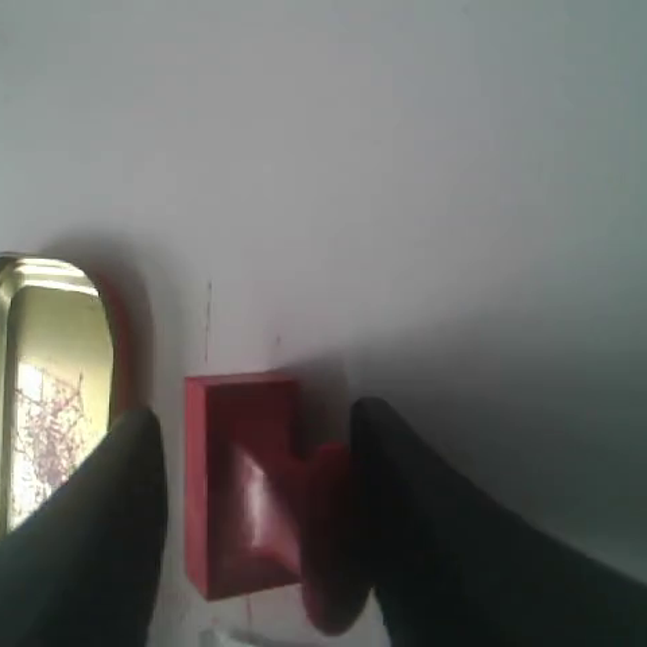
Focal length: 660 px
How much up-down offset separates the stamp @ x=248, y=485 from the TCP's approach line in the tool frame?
Offset is 0.1 centimeters down.
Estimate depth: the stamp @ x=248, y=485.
Roughly 11.8 centimeters.
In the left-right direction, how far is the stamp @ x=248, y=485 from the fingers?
Best guess: 0.2 centimeters to the right.
